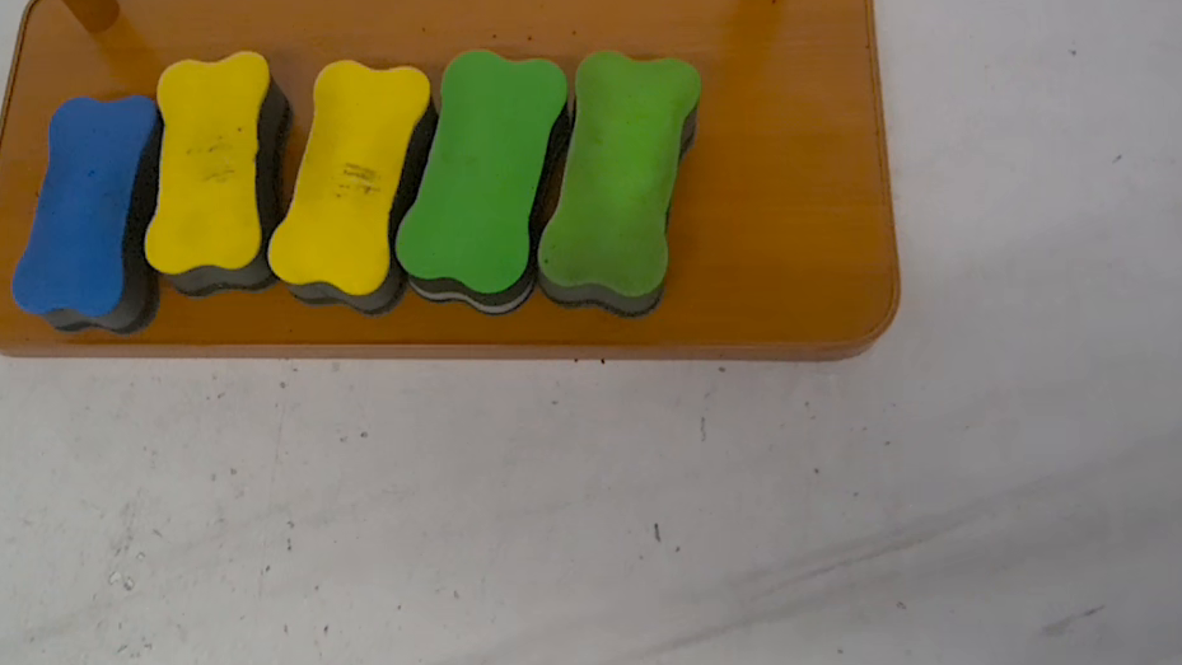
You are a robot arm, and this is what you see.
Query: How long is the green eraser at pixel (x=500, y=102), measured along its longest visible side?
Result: Approximately 72mm.
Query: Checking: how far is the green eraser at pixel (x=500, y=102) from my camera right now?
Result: Approximately 258mm.
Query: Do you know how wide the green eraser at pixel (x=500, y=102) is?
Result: Approximately 34mm.
